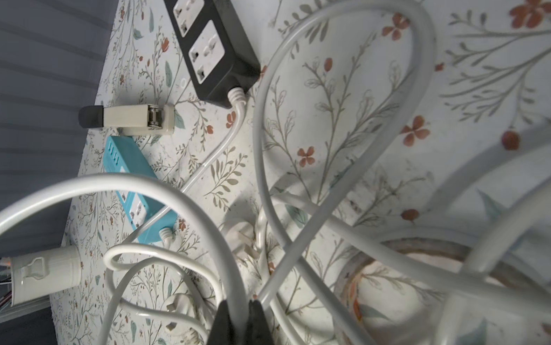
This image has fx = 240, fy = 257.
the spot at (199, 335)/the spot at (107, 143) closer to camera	the spot at (199, 335)
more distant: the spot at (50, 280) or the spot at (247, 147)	the spot at (50, 280)
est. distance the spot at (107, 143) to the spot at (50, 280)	36.1 centimetres
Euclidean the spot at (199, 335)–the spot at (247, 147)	19.3 centimetres
